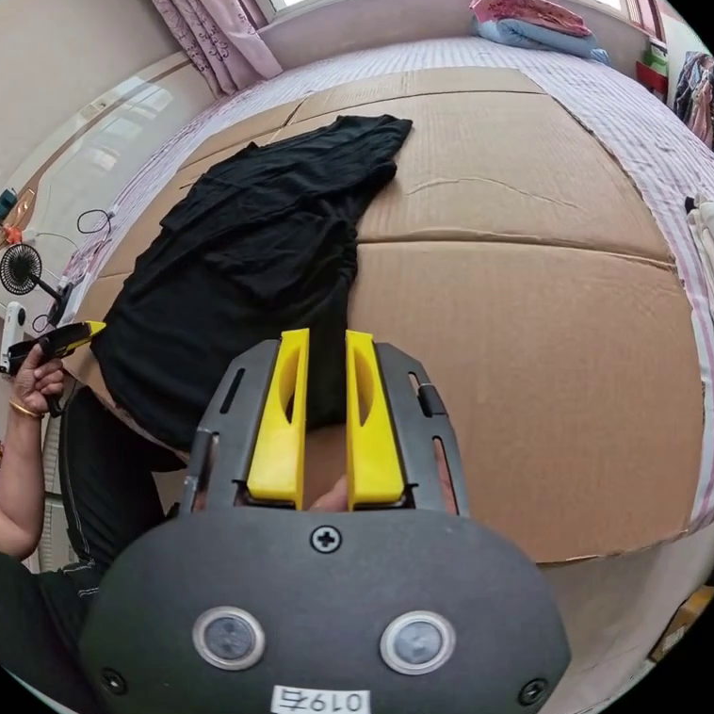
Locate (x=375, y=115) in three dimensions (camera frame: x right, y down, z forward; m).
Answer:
(0.070, -0.616, 0.514)

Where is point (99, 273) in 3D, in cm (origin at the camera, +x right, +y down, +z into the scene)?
(-96.2, -30.2, 65.9)

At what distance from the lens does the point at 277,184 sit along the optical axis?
1.480ft

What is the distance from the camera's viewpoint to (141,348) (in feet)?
1.267

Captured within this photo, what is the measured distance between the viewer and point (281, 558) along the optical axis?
0.142 ft

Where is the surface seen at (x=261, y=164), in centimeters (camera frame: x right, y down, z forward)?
(-23.2, -49.2, 53.8)

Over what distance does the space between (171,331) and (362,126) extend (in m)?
0.612

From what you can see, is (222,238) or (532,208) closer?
(532,208)

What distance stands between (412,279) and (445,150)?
0.304m

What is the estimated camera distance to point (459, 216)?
1.011 feet

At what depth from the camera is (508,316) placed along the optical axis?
0.803 feet

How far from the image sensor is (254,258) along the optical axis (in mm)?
361

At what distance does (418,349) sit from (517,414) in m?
0.111

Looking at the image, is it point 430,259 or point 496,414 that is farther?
point 430,259

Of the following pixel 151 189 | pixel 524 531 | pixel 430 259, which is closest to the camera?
pixel 524 531

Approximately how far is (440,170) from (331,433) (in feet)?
1.371

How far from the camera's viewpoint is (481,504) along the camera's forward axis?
0.632 feet

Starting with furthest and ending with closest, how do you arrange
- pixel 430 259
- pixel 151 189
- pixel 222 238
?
pixel 151 189 → pixel 222 238 → pixel 430 259

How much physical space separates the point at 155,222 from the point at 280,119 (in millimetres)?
604

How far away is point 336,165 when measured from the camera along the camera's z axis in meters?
0.423

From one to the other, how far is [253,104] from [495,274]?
178.4 cm

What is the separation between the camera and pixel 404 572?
0.044 meters

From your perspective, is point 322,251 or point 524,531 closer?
point 524,531
